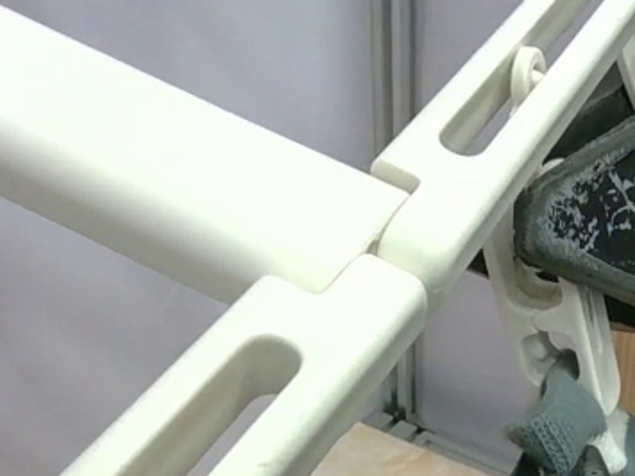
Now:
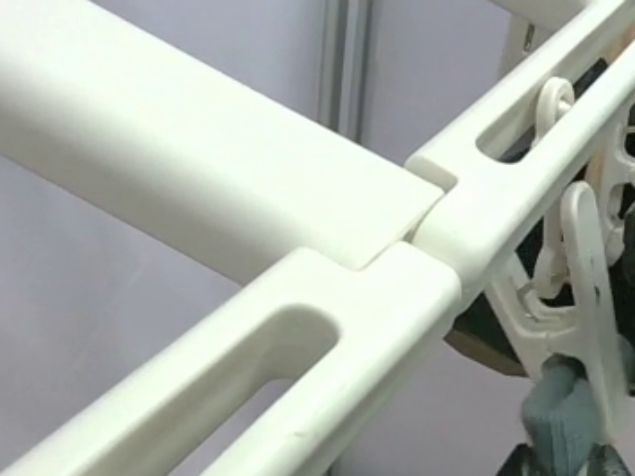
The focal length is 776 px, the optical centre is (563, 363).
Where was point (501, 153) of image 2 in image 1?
[468, 141]
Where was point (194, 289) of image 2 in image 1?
hidden
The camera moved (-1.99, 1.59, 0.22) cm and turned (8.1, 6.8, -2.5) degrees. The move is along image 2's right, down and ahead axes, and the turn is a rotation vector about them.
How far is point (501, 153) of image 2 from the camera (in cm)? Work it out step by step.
In image 1: (468, 141)
Lens distortion: small
Without the rotation = (468, 141) rotated by (-8.1, -6.8, 2.5) degrees = (384, 247)
Disparity in x = 384 - 501 = -117 px
Pixels from centre = 384 - 563 = -179 px
Depth = (focal length * move right - pixels from centre * move ahead) / disparity = (776 * (-1.99) - (-179) * 0.22) / (-117) = (-1544.24 - (-39.38)) / (-117) = -1504.86 / (-117) = 12.9 cm
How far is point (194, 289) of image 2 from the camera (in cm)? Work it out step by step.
In image 1: hidden, so can't triangulate
Depth: about 57.0 cm
